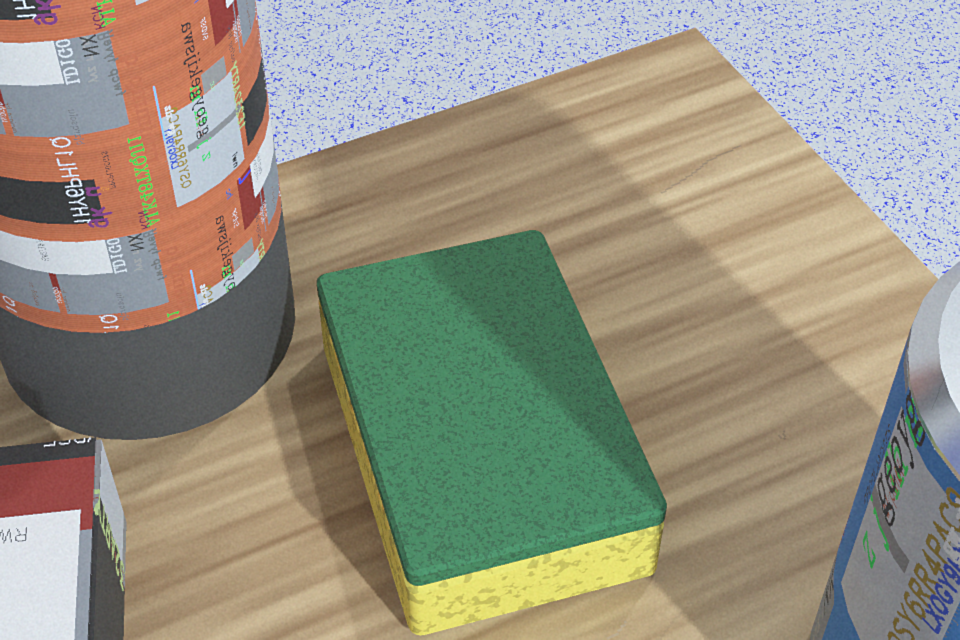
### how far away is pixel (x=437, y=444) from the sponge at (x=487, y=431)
Somewhere around 1.2 centimeters.

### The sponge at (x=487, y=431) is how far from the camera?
Looks like 33.8 centimeters.

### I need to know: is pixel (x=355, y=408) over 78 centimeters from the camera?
no

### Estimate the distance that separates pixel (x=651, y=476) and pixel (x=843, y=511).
Roughly 5.6 centimeters.

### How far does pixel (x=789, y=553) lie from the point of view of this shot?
About 34.9 centimeters from the camera.

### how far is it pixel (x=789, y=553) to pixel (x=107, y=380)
16.3 centimeters or so.

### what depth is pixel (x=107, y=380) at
Pixel (x=107, y=380) sits about 35.3 centimeters away.

